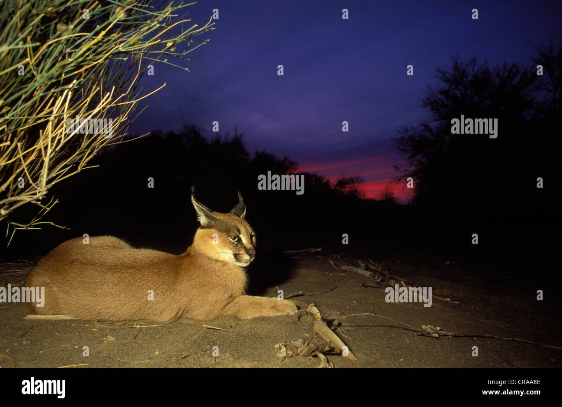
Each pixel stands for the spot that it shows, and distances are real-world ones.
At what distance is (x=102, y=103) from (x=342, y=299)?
4534 millimetres

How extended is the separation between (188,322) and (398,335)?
2750 mm

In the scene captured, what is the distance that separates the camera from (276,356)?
2906 millimetres

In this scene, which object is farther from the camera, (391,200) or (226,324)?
(391,200)

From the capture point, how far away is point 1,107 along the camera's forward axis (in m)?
2.81

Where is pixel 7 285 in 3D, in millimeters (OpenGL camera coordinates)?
(-4481, -1339, -4512)

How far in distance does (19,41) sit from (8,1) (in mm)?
450

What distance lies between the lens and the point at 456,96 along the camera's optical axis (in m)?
16.4

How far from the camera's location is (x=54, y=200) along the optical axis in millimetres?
11031

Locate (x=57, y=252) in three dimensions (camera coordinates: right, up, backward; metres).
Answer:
(-3.08, -0.68, -3.79)

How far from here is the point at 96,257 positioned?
12.3 feet

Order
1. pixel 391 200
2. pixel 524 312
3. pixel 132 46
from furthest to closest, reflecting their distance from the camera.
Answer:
pixel 391 200
pixel 524 312
pixel 132 46

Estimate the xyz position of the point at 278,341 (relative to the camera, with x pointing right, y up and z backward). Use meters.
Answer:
(-0.03, -1.61, -3.21)

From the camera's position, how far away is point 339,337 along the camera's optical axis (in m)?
3.36

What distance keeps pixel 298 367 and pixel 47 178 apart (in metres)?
3.38

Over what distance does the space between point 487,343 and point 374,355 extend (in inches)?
64.2

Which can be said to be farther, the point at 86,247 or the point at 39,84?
the point at 86,247

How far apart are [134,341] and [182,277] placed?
37.0 inches

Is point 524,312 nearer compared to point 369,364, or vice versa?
point 369,364

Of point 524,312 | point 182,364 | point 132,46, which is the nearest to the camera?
point 182,364

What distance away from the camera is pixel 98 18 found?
3670mm

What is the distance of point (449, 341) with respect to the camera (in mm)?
3410

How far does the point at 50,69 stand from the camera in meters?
3.03
